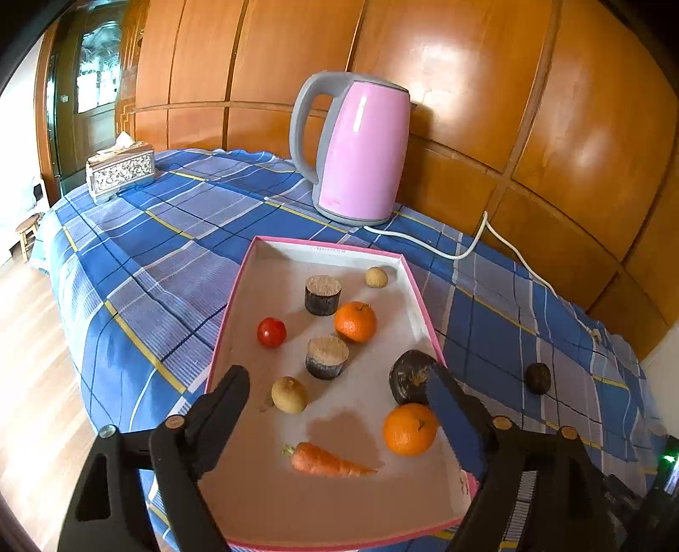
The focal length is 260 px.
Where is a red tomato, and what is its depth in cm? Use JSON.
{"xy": [272, 334], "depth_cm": 20.8}
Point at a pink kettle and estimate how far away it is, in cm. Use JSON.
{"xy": [354, 179], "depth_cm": 35.8}
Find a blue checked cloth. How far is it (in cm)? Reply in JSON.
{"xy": [142, 269], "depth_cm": 25.1}
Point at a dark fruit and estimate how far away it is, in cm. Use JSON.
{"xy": [408, 372], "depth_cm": 19.7}
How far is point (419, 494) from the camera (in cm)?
14.4
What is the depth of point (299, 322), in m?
0.24
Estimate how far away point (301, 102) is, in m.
0.28
